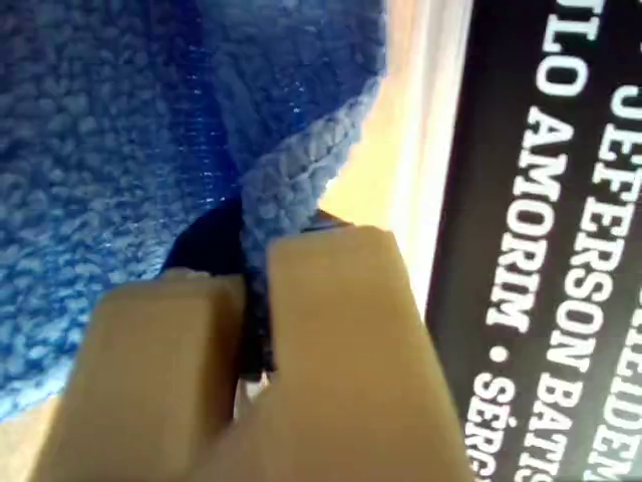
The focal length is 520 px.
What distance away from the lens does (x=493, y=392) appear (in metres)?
0.387

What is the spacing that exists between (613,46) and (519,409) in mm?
252

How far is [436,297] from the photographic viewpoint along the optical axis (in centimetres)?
38.0

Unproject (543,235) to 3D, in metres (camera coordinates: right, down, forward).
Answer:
(0.142, -0.016, 0.340)

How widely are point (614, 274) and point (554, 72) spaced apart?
0.438 ft

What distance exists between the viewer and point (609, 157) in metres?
0.313

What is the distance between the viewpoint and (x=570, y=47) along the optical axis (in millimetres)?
303

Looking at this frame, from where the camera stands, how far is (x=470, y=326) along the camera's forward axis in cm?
37.8

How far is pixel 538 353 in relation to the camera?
14.39 inches

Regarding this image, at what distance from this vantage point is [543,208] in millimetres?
335

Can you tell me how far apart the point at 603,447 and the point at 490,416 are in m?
0.081

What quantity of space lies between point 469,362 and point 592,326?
8.9cm

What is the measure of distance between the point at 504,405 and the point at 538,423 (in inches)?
1.08

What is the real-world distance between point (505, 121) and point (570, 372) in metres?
0.180

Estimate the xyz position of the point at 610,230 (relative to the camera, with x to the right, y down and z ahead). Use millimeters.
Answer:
(179, -19, 324)

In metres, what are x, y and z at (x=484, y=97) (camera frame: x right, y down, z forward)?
(0.099, -0.103, 0.328)

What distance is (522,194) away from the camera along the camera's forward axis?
0.337m

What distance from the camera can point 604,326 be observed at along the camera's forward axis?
34.3cm
